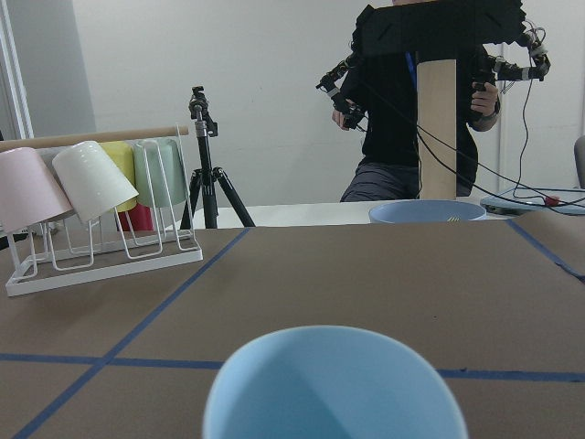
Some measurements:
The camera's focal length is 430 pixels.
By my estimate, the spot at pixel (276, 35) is 93 inches from the camera.
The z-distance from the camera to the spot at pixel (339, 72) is 54 inches.
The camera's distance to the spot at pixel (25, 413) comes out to 11 inches.
